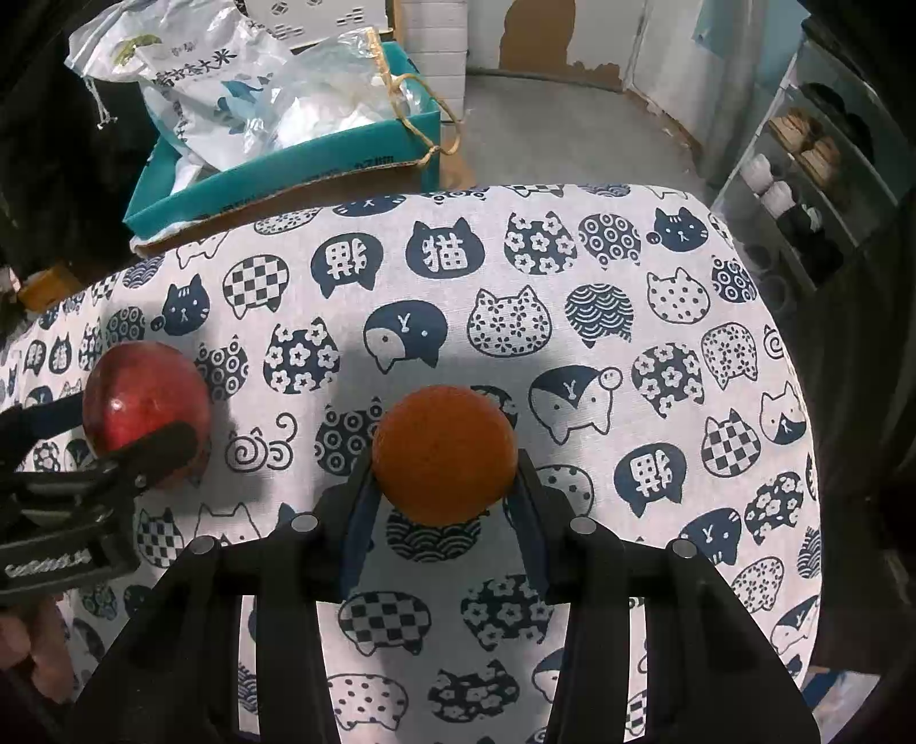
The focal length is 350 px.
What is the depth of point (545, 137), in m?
0.862
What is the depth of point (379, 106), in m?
0.268
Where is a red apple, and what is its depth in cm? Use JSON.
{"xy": [141, 386], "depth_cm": 10.3}
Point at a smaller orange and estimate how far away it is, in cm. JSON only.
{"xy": [443, 450], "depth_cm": 9.4}
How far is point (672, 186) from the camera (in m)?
0.803
